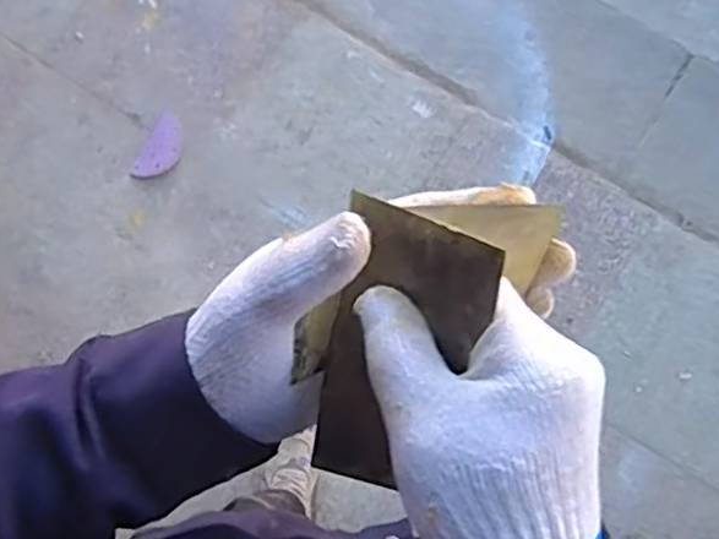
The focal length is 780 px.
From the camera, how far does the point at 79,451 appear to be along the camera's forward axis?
1.095 ft

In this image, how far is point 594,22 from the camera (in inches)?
60.63

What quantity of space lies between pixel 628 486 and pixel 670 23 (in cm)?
89.0

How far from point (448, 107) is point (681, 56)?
0.46 metres

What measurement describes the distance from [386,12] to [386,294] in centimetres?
135.7

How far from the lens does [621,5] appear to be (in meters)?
1.55

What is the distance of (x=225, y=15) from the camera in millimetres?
1579

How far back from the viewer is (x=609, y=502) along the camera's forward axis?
1.37 metres

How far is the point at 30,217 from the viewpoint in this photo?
5.101 ft

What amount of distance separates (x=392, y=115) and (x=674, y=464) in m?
0.82

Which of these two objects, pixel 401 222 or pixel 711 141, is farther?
pixel 711 141

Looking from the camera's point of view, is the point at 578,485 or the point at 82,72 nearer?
the point at 578,485

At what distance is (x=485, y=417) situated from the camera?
0.29 m

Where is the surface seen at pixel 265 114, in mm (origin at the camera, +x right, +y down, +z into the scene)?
(-190, -312, 1566)

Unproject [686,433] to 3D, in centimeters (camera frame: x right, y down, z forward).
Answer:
(56.6, 28.3, 136.5)

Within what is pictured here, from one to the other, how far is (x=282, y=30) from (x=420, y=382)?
1383mm

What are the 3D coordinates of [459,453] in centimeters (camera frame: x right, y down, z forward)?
(3.7, 6.8, 29.0)

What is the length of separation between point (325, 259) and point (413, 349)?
0.06 meters

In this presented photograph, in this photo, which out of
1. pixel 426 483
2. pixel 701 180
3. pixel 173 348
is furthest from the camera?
pixel 701 180

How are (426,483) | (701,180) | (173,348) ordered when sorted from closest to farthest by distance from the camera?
1. (426,483)
2. (173,348)
3. (701,180)

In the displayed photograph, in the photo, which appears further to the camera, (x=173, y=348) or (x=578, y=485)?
(x=173, y=348)

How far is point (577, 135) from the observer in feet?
4.91

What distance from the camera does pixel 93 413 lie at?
336 millimetres
